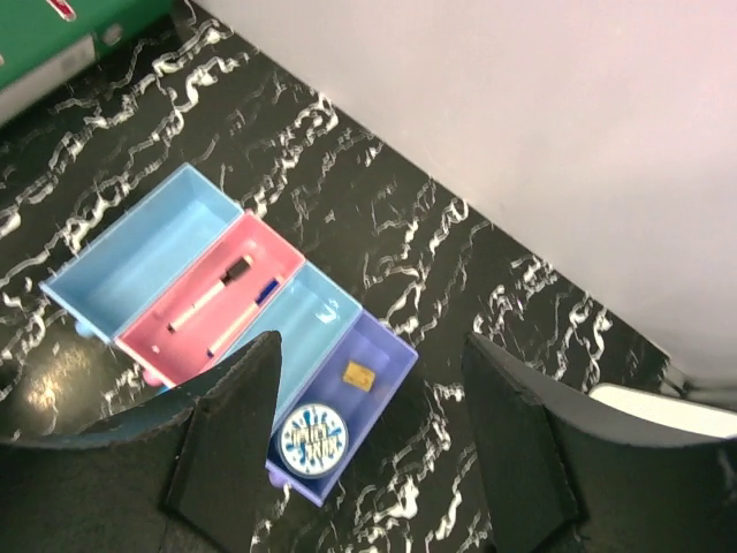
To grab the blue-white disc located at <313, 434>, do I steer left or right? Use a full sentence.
To grasp the blue-white disc located at <313, 434>, the jaws have to slide left.
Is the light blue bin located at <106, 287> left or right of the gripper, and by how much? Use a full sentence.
Centering the tool tip on the light blue bin located at <106, 287> calls for a sideways translation of 0.265 m to the left.
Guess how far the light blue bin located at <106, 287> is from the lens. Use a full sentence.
The light blue bin located at <106, 287> lies at roughly 0.450 m from the camera.
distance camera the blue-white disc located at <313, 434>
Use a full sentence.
Relative to the camera, the blue-white disc located at <313, 434> sits at a depth of 0.406 m.
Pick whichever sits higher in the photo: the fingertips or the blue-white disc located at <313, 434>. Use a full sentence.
In the photo, the fingertips appear higher than the blue-white disc located at <313, 434>.
